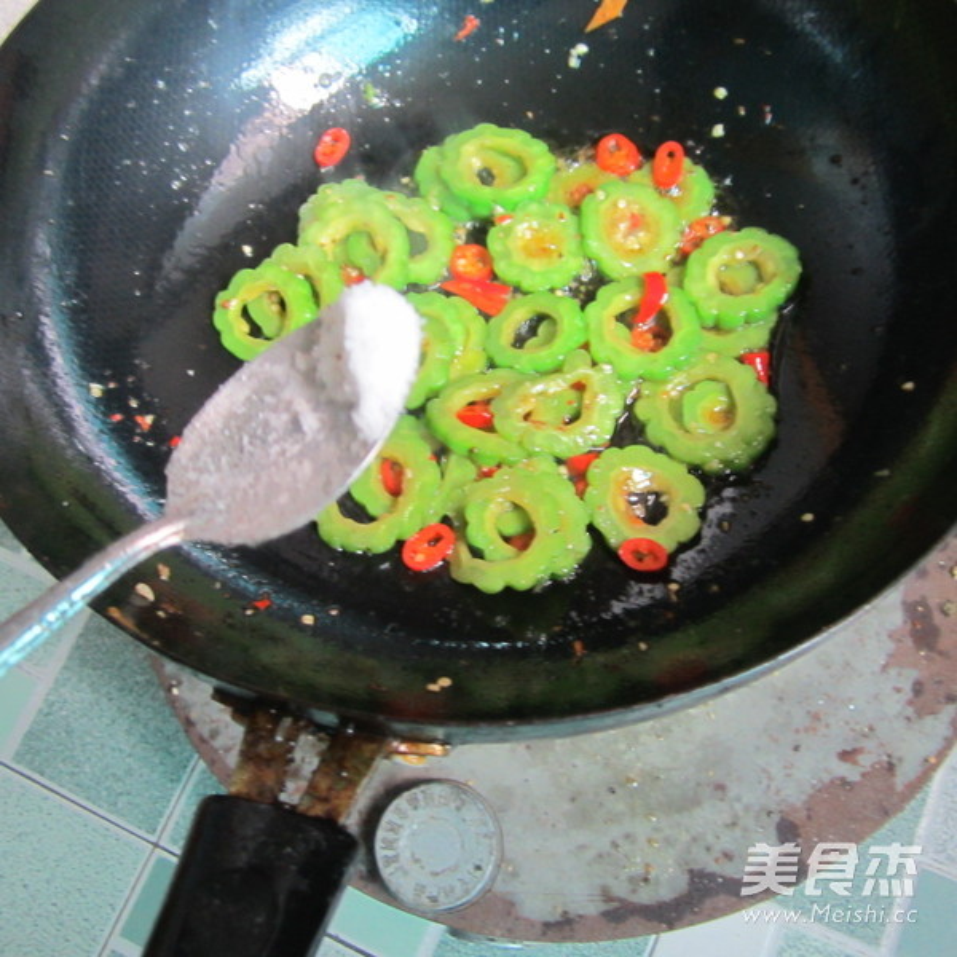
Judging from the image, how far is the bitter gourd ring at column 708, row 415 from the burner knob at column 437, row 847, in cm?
Around 16.9 centimetres
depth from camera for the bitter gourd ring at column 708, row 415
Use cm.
Around 52.2 centimetres
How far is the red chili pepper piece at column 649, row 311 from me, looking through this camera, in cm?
Around 53.4 centimetres
